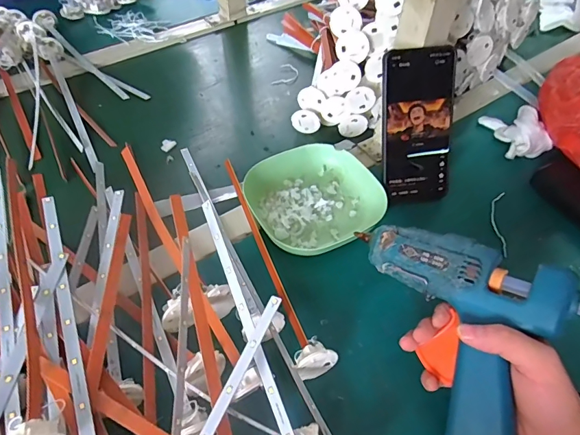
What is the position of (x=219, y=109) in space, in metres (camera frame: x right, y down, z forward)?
(-0.106, -0.163, 0.617)

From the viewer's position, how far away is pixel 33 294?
1.079 ft

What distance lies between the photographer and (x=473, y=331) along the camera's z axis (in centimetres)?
29.0

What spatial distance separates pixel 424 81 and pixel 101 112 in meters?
0.448

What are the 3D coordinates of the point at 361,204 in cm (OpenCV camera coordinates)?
(8.1, -1.4, 46.4)

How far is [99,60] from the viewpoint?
0.690 m

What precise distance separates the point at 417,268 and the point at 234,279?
0.152 metres

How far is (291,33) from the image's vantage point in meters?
0.733

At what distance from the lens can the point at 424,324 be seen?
33.1 cm

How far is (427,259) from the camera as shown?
0.333 metres

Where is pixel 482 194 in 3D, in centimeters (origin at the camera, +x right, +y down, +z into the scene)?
(23.3, -2.8, 49.5)

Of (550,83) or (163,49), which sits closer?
(550,83)

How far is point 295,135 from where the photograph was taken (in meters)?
0.581

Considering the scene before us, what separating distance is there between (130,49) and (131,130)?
0.230m

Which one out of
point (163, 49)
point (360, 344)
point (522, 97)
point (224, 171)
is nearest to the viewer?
point (360, 344)

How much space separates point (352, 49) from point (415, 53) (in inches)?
4.15

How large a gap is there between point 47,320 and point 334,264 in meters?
0.257

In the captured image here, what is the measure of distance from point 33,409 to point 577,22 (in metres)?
0.993

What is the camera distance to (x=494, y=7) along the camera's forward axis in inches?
22.08

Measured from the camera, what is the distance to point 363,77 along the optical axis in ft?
1.746

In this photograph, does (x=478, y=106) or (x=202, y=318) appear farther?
(x=478, y=106)

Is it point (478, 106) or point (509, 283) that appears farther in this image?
point (478, 106)

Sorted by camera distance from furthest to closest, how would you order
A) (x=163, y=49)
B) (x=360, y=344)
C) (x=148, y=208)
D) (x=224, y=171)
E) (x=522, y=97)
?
(x=163, y=49) > (x=522, y=97) > (x=224, y=171) > (x=148, y=208) > (x=360, y=344)
